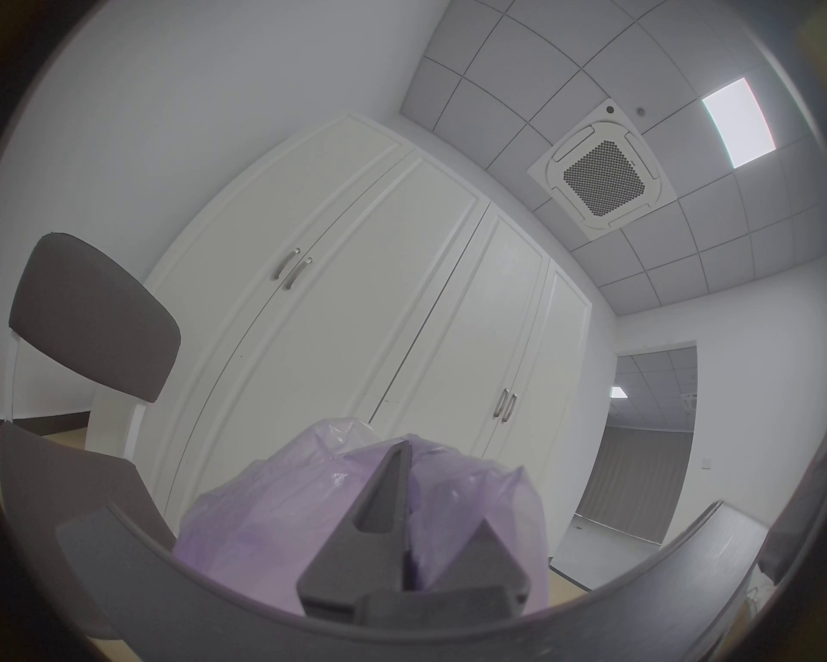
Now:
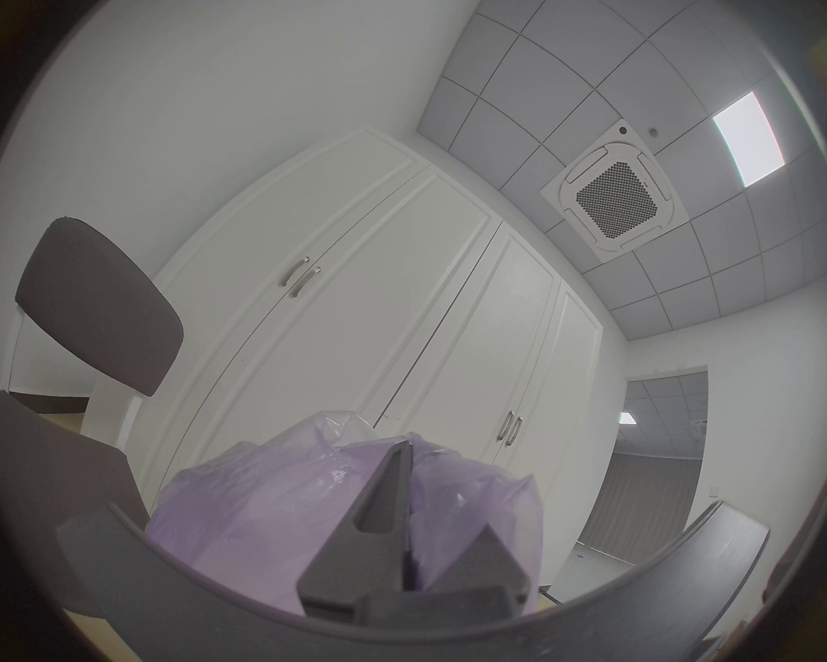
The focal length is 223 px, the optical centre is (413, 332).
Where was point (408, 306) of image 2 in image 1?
[402, 292]
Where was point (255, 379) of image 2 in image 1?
[256, 374]
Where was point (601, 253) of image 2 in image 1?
[589, 231]
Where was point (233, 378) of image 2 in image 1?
[233, 375]
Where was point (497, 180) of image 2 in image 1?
[483, 160]
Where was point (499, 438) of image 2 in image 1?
[495, 416]
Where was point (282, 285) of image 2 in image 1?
[275, 278]
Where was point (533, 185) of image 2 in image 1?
[519, 164]
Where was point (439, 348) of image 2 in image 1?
[434, 331]
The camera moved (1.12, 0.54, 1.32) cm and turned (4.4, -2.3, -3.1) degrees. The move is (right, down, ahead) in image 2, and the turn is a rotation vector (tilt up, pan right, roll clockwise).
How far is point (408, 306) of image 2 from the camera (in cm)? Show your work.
In image 1: (402, 292)
Lens distortion: small
With the camera's turn undone = (402, 292) rotated by (-4.4, 2.3, 3.1) degrees = (413, 309)
Disparity in x = 413 - 408 = 5 px, too small to triangulate
Estimated depth ≈ 64.9 cm
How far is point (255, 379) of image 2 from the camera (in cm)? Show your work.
In image 1: (256, 374)
Lens distortion: too large to triangulate
Estimated depth ≈ 48.0 cm
